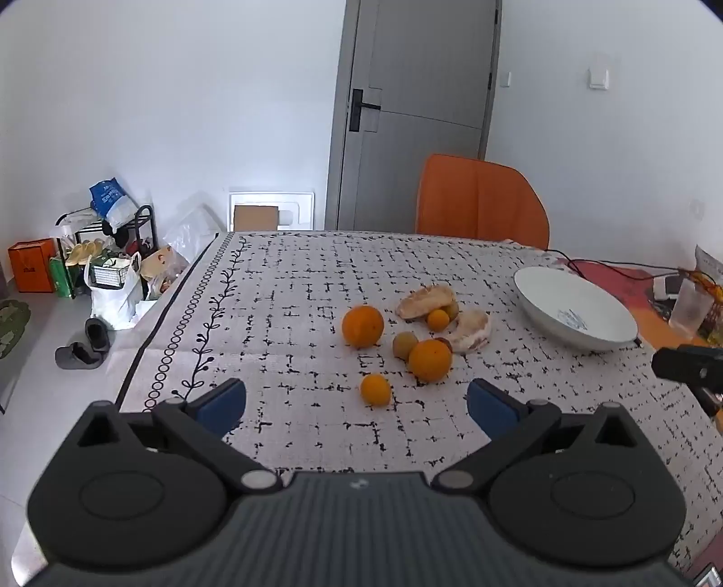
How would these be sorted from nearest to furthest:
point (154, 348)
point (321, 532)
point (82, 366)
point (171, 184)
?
point (321, 532)
point (154, 348)
point (82, 366)
point (171, 184)

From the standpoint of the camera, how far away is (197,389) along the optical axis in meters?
0.255

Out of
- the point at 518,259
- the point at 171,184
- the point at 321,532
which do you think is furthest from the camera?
the point at 171,184

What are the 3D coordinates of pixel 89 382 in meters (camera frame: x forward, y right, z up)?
(1.053, -1.142, -0.344)

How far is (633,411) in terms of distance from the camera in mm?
264

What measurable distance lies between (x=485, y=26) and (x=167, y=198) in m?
2.070

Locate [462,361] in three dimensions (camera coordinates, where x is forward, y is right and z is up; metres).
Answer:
(0.329, 0.105, -0.061)

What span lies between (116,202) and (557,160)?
214.4 centimetres

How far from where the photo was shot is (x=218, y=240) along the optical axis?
543 millimetres

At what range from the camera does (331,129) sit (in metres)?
1.576

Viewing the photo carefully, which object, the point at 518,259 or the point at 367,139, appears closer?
the point at 518,259

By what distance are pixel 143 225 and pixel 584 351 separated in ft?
6.511

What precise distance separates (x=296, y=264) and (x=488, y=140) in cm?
171.0

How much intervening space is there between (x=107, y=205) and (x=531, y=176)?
2.124 metres

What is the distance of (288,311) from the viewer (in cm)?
36.7

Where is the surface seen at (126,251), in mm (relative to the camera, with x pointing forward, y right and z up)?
(1523, -1285, 275)

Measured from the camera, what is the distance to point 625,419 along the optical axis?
0.069 meters

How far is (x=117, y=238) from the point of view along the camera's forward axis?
4.882ft

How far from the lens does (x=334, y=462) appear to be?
21.4 centimetres

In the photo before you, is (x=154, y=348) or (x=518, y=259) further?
(x=518, y=259)

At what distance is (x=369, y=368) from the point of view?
308 mm

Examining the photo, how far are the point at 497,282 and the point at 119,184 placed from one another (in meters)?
1.978
